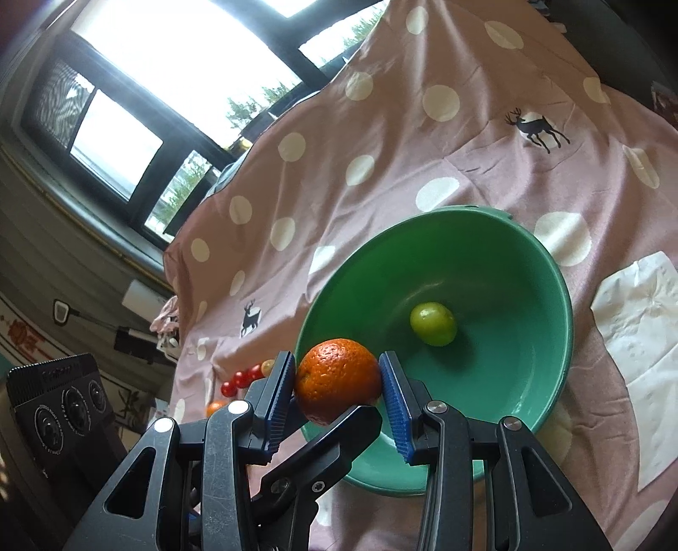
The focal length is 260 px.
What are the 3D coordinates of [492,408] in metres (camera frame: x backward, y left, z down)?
(-0.154, -0.113, 0.087)

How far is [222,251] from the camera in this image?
0.646 metres

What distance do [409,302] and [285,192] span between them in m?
0.393

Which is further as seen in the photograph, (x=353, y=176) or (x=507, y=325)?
(x=353, y=176)

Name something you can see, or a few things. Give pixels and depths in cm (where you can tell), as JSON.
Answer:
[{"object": "white tissue", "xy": [636, 364]}, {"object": "round orange", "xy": [339, 377], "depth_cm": 10.1}, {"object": "green bowl", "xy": [529, 237], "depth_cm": 12.7}]

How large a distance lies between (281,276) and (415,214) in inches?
10.52

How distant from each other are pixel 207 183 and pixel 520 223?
139.0cm

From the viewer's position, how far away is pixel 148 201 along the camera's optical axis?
3.594ft

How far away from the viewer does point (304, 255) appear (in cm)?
46.0

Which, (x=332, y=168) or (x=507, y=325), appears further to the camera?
(x=332, y=168)

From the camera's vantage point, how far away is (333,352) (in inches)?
4.27

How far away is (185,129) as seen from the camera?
882mm

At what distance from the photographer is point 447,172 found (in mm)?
323

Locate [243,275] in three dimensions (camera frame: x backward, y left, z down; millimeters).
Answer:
(-613, 233, -39)

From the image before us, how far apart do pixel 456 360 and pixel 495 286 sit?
2.75 inches

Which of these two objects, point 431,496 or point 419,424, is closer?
point 431,496

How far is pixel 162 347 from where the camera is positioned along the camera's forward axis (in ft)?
2.618

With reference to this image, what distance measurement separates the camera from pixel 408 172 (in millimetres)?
382
